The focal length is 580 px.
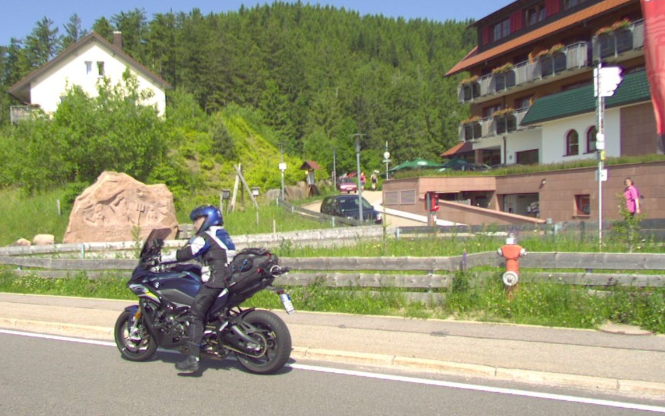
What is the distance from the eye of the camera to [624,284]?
7.96m

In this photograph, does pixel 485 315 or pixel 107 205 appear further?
pixel 107 205

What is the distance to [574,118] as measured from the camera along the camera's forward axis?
29.8m

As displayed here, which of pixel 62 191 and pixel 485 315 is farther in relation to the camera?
pixel 62 191

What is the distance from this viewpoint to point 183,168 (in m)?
31.3

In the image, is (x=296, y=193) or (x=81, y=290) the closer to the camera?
(x=81, y=290)

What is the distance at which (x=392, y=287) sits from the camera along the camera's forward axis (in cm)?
865

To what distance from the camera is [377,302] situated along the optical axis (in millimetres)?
8653

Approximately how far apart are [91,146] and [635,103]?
22760 millimetres

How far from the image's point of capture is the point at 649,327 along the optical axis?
7.46 meters

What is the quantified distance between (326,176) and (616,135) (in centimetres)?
2188

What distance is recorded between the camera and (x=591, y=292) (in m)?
7.85

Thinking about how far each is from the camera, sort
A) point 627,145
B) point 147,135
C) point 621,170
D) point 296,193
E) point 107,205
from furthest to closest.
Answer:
1. point 296,193
2. point 627,145
3. point 147,135
4. point 621,170
5. point 107,205

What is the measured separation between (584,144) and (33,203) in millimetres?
24728

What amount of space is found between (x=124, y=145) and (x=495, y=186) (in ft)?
58.6

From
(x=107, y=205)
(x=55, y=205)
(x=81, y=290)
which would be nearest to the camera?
(x=81, y=290)

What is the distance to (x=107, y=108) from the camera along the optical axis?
2491 cm

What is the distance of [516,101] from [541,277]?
37.7 m

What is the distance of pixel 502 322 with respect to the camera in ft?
25.2

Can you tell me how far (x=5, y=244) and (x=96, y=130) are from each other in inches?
360

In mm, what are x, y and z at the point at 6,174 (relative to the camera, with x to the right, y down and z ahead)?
(-16857, -1697, 28326)

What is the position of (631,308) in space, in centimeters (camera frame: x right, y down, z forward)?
(364, 121, 772)

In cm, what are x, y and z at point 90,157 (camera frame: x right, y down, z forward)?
(-1081, -221, 2486)
